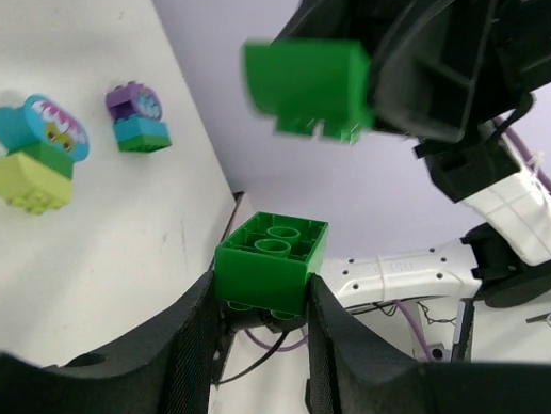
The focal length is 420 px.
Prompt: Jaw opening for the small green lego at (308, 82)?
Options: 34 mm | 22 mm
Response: 34 mm

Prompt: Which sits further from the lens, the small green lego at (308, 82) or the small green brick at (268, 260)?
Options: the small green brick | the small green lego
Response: the small green brick

